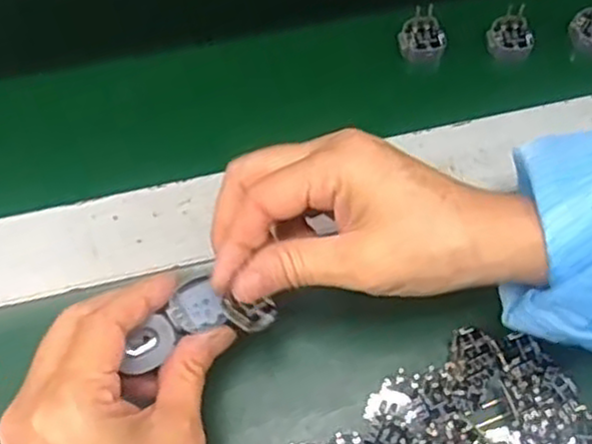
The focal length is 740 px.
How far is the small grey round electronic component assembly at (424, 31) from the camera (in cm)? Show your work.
Opposite edges: (421, 6), (421, 64)
Real size ≈ 3.6 cm
Apparent size = 64 − 6 = 58 px
Depth = focal length × real size ÷ apparent size = 740 × 3.6 ÷ 58 = 45.9 cm
